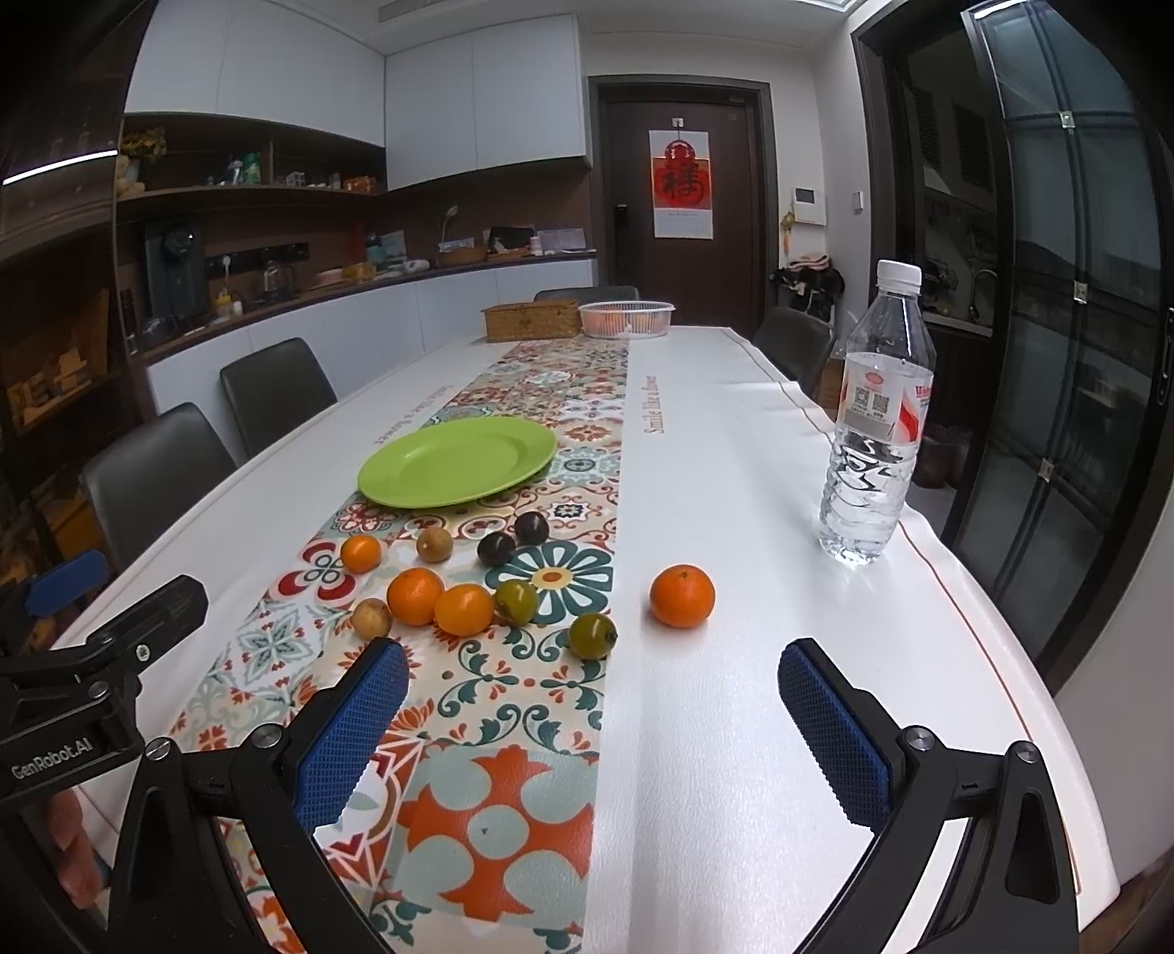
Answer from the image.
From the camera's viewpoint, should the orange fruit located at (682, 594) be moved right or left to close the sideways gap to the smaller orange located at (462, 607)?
left
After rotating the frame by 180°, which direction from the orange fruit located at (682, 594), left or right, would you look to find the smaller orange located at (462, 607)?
right
